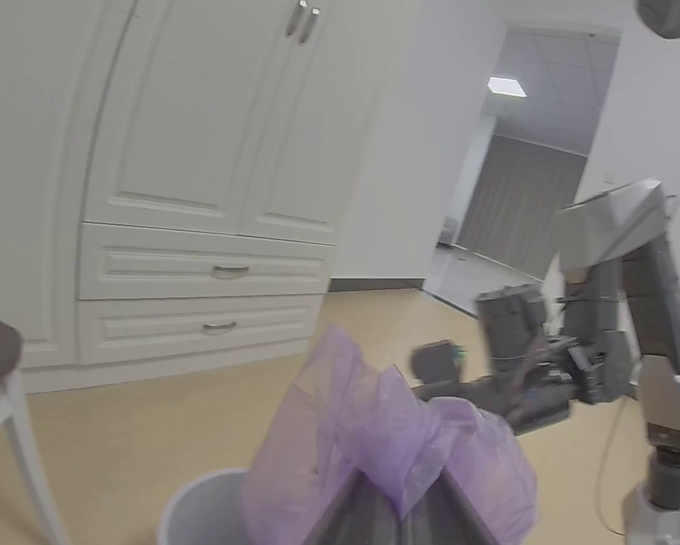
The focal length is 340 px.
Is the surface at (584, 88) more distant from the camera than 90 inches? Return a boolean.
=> True
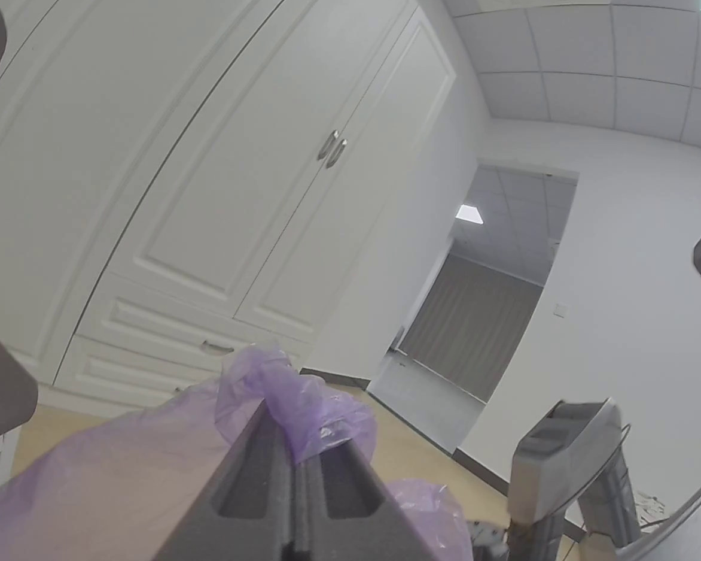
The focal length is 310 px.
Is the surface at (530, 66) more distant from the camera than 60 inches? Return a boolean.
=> True
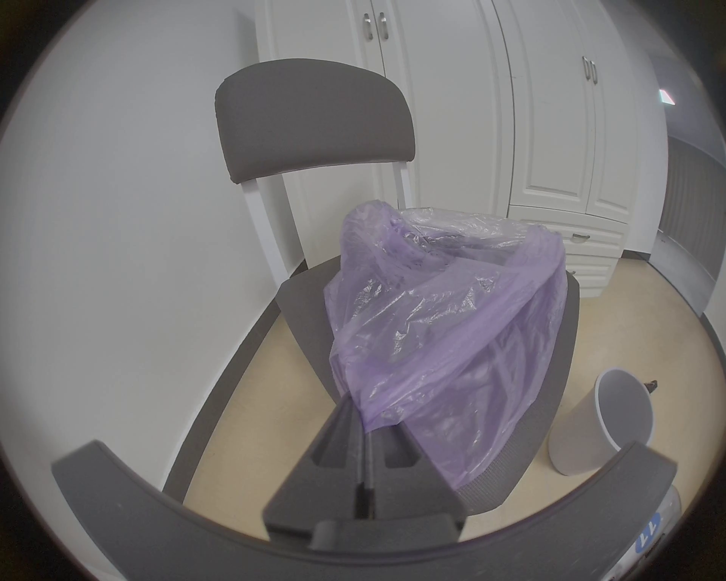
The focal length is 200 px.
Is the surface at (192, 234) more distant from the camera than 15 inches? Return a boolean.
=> True
